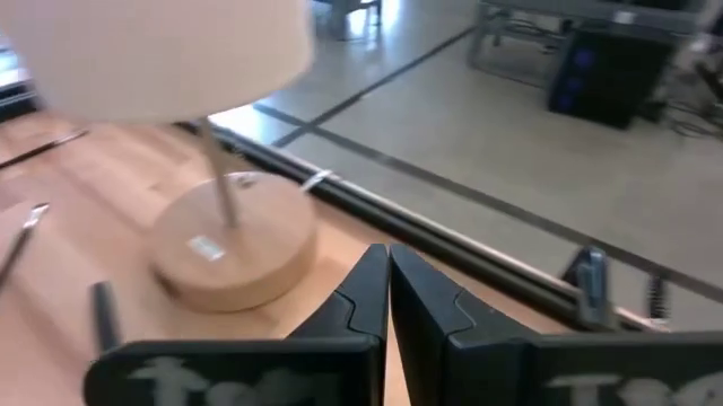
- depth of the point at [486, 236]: 5.0 feet
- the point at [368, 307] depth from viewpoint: 0.2 feet
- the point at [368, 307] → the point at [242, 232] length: 0.8 feet
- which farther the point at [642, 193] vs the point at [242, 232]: the point at [642, 193]
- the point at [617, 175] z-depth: 6.0 feet
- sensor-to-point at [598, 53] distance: 6.8 feet
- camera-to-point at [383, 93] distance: 8.1 feet
